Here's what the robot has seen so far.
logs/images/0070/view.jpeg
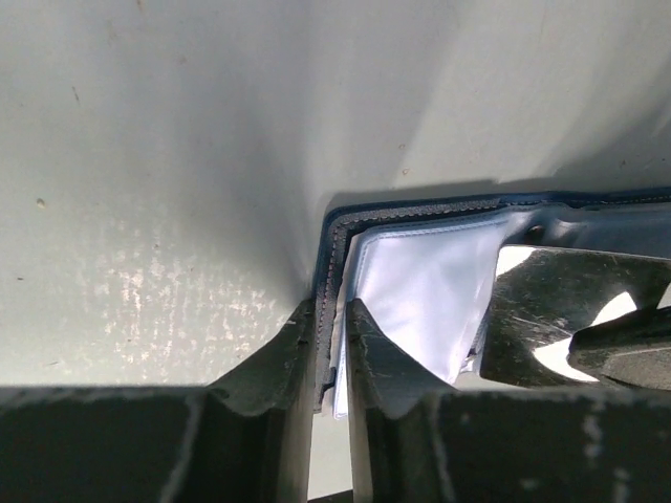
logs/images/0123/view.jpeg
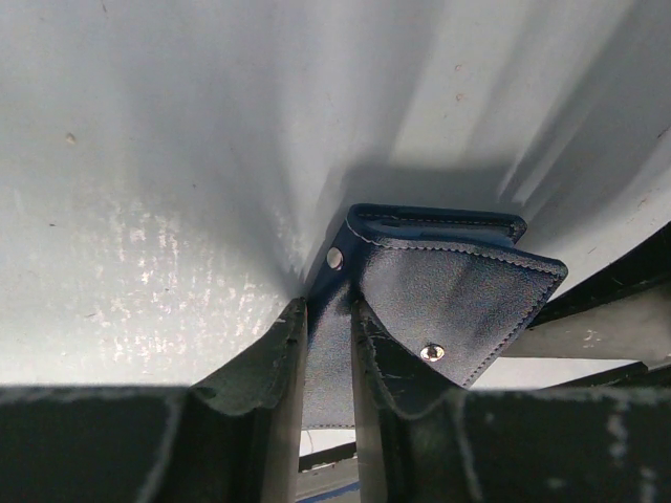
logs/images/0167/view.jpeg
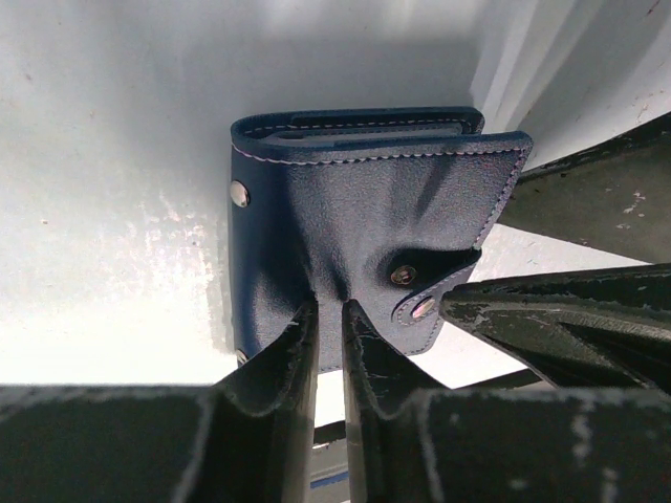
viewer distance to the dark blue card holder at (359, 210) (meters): 0.12
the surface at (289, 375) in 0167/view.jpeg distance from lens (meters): 0.08
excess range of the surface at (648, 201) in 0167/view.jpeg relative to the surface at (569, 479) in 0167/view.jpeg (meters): 0.10
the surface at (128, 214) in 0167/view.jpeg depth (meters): 0.12
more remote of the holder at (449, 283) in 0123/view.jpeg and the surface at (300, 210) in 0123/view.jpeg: holder at (449, 283) in 0123/view.jpeg
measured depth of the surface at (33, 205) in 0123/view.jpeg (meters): 0.09
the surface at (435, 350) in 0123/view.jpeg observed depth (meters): 0.17
